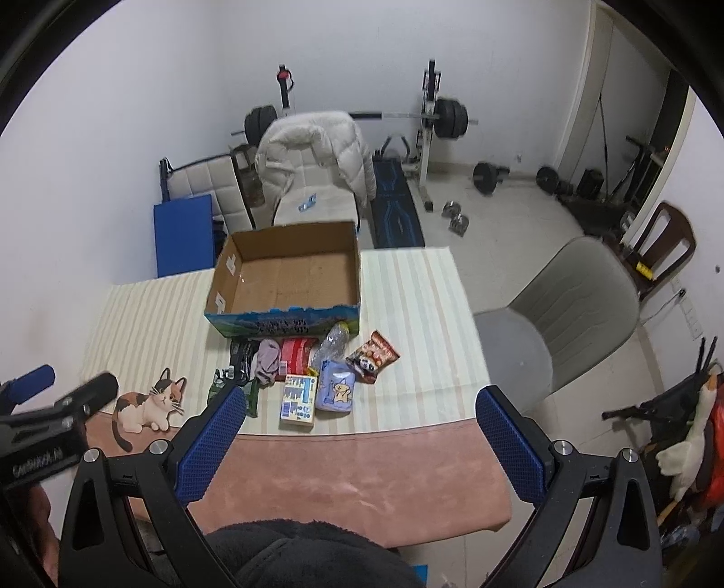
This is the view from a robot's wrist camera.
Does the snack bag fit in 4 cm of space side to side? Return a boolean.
False
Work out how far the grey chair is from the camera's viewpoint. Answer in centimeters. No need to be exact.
The grey chair sits about 75 cm away.
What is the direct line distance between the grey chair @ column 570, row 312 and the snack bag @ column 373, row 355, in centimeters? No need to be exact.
Roughly 72 cm in a straight line.
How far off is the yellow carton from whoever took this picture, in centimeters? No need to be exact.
Roughly 51 cm from the viewpoint.
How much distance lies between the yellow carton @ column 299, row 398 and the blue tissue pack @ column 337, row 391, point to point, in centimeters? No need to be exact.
Straight line: 8 cm.
